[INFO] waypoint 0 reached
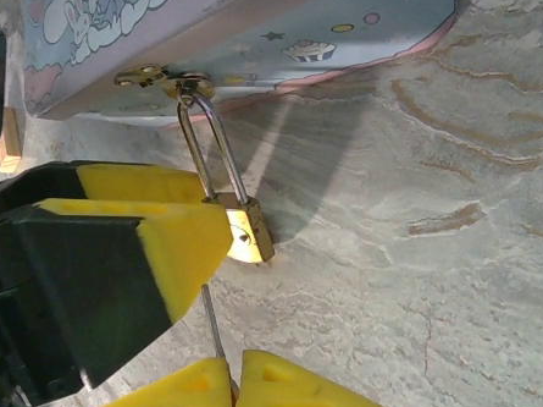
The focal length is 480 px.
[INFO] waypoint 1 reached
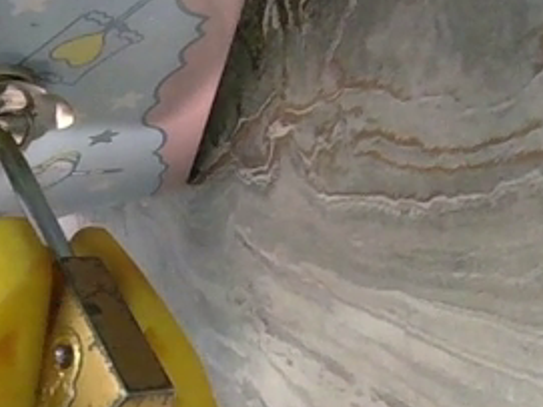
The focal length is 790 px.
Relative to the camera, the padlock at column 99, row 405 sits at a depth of 9.0 cm.
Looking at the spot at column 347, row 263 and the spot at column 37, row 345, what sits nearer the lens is the spot at column 37, row 345.
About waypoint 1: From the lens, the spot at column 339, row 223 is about 14.9 cm away.
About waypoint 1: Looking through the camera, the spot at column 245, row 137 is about 18.1 cm away.
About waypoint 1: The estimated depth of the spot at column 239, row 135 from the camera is 18.3 cm.
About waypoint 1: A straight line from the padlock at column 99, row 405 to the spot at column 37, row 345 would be 1.5 cm long.
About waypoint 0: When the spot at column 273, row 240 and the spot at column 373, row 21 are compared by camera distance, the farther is the spot at column 273, row 240.
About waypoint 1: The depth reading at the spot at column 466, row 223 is 11.7 cm.
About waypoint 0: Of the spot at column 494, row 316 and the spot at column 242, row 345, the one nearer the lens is the spot at column 494, row 316.
